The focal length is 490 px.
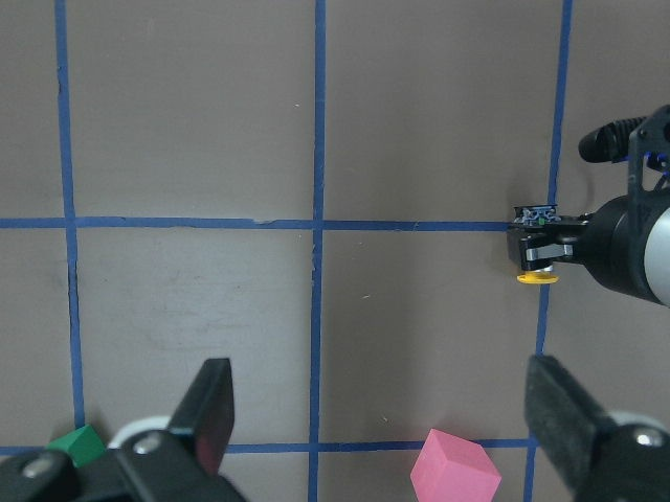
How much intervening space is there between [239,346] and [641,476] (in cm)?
44.9

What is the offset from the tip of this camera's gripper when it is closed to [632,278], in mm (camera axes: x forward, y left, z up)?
(160, -178, 19)

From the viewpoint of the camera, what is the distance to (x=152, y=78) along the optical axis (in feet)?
1.51

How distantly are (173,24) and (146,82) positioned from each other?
0.06m

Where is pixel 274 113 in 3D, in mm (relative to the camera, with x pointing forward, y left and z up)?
(473, 66, 132)

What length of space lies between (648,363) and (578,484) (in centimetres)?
53.0

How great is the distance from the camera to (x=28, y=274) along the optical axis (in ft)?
1.56

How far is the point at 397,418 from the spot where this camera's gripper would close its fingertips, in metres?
0.39

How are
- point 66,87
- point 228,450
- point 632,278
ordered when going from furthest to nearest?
point 228,450, point 66,87, point 632,278

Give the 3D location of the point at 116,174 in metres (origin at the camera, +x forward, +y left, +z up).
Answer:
(0.470, 0.218, 0.072)

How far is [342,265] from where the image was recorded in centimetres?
49.7

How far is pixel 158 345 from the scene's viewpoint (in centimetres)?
49.5

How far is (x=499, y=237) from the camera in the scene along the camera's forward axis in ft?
1.66

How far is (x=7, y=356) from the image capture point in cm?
48.5

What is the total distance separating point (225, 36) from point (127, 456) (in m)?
0.44

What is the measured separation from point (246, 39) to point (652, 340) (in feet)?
1.73

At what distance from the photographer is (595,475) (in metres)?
0.08

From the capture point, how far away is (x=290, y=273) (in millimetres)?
495

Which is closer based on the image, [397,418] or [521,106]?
[521,106]

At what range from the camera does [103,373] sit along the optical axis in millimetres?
495

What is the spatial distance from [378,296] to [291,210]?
0.12 metres

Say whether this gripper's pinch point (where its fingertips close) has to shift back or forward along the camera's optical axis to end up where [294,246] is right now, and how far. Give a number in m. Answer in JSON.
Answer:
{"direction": "forward", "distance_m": 0.332}

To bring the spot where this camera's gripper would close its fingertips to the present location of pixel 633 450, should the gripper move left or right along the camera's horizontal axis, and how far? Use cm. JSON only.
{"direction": "right", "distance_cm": 4.5}

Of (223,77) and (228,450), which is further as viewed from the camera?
(228,450)

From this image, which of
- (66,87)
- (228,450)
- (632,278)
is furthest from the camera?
(228,450)

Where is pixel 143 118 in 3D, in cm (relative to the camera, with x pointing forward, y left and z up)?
(46.5, 19.0, 12.5)

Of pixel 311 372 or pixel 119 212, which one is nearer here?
pixel 119 212
